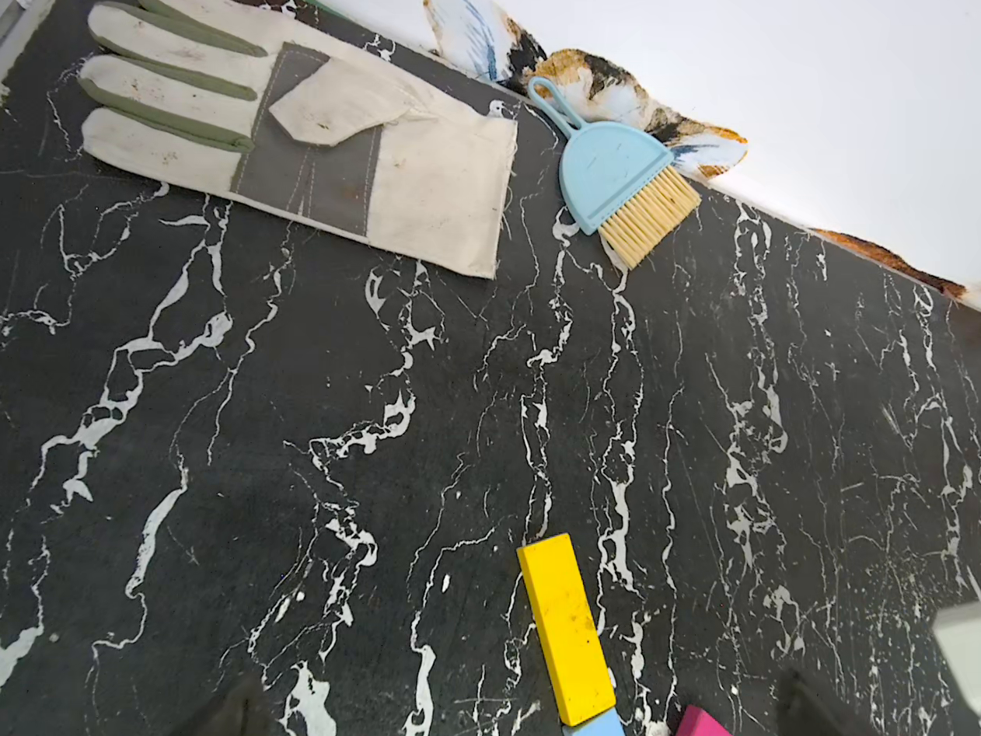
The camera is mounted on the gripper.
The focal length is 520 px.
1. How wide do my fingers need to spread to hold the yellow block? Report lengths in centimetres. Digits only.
3.2
